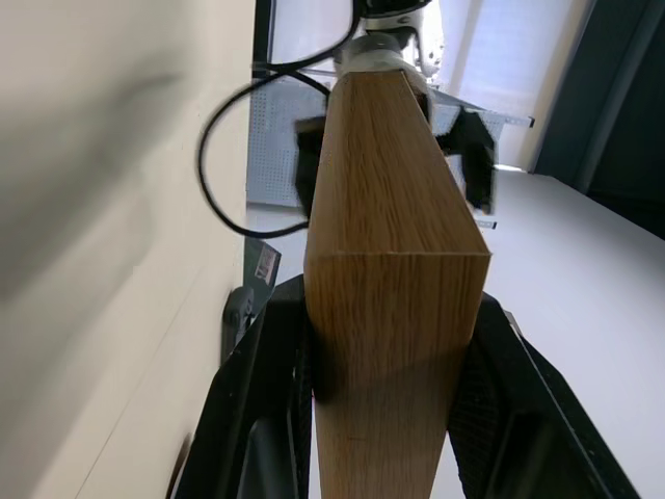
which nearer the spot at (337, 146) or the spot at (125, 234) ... The spot at (337, 146).
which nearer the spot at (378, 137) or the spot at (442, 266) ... The spot at (442, 266).
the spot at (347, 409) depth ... 7.8 centimeters.
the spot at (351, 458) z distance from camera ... 8.8 centimeters.
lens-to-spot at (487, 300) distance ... 7.7 centimeters.
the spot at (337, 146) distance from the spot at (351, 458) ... 6.9 centimeters.
